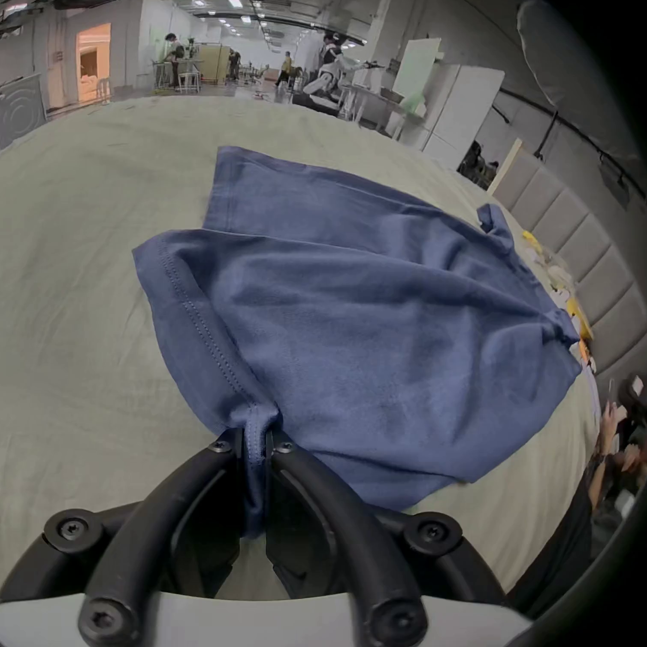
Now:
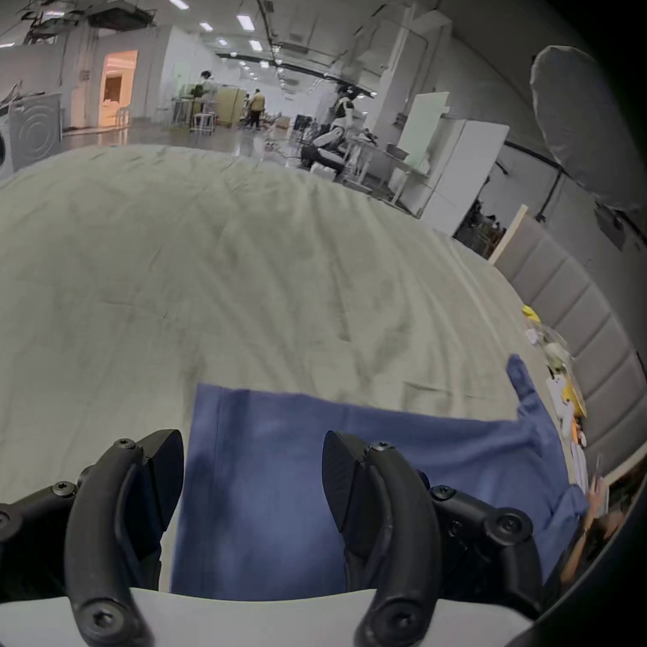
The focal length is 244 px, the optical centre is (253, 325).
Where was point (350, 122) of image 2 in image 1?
[341, 70]
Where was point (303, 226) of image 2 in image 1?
[295, 134]
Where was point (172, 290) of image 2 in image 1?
[186, 163]
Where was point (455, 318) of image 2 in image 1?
[447, 209]
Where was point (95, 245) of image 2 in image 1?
[112, 152]
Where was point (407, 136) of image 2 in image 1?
[401, 81]
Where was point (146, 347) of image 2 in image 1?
[168, 190]
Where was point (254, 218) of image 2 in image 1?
[249, 129]
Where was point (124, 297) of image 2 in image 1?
[145, 170]
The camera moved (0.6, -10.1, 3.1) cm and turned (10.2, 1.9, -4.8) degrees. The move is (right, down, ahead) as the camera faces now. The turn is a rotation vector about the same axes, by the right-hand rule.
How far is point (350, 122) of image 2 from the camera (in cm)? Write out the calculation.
Same point in image 1: (341, 70)
Lens distortion: too large to triangulate
Depth by eye ≈ 256.3 cm
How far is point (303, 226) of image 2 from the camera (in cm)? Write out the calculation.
Same point in image 1: (295, 134)
Lens distortion: too large to triangulate
Depth by eye ≈ 35.1 cm
